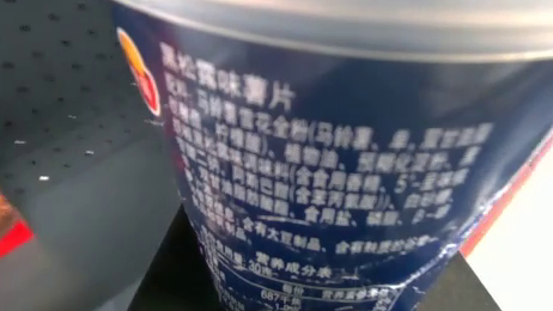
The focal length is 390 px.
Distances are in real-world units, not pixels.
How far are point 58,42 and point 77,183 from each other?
0.465 ft

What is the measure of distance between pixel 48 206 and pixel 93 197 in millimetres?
41

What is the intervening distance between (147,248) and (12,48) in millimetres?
193

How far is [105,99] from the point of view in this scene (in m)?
0.370

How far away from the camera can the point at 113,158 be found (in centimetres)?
40.9

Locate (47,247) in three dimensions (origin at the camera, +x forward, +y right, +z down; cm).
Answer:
(33.5, -20.3, 8.1)

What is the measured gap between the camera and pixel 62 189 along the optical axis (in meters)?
0.375

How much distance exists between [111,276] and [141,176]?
110mm

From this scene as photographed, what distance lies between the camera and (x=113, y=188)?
0.384 metres

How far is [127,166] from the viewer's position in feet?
1.323

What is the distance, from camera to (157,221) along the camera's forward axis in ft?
1.203

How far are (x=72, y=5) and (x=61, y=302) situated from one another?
23.7 cm

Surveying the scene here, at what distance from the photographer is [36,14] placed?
28.5 cm

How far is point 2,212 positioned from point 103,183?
100 millimetres

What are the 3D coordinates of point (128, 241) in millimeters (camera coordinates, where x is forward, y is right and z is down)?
(350, -135, 78)

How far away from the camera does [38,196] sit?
365mm

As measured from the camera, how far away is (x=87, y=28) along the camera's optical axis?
1.052 ft

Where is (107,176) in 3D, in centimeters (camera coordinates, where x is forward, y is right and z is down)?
(39.3, -17.3, 2.1)
